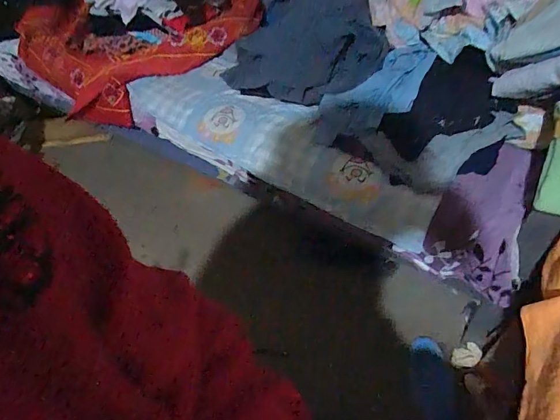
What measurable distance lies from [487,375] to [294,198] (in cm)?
53.8

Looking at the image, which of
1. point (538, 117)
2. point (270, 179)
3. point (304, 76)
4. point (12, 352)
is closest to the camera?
point (12, 352)

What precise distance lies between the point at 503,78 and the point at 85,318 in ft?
2.171

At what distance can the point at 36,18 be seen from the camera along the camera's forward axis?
1.004m

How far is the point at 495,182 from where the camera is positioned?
658mm

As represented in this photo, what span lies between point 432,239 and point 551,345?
0.871ft

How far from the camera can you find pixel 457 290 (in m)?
0.884

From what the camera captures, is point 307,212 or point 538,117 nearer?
point 538,117

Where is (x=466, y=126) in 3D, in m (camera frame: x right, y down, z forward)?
(0.306, -0.137, 0.661)

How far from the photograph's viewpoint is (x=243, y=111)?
2.813 ft

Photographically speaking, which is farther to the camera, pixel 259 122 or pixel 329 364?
pixel 329 364

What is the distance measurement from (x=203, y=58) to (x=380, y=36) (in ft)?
1.398

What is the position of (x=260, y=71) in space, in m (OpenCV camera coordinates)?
(-0.049, -0.342, 1.000)

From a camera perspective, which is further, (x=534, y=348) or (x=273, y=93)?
(x=273, y=93)

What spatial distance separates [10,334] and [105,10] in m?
1.008

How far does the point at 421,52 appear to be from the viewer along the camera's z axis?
2.444ft

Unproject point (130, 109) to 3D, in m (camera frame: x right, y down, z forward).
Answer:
(-0.370, -0.249, 0.999)

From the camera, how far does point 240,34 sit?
103.4 cm

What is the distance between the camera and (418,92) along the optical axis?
30.01 inches

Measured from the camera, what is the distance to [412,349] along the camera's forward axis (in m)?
0.945

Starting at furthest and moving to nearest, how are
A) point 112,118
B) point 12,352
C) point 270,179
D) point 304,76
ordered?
point 112,118, point 304,76, point 270,179, point 12,352

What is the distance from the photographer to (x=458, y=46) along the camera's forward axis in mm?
724

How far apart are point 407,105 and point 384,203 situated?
0.194 m
